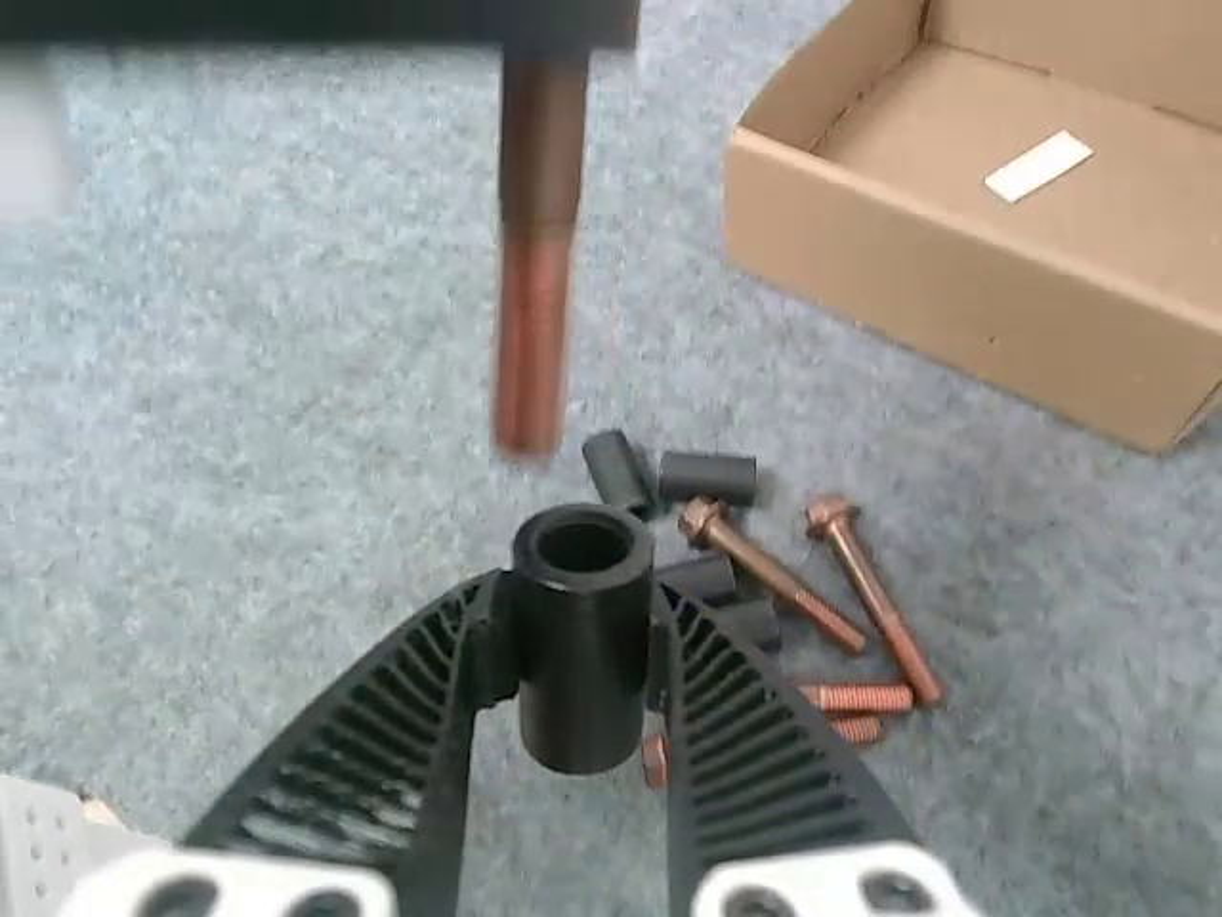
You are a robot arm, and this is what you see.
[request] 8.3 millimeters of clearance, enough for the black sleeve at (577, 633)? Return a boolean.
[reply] false
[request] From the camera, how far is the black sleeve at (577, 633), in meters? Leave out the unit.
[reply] 0.119
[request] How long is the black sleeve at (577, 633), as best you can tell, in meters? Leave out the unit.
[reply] 0.043
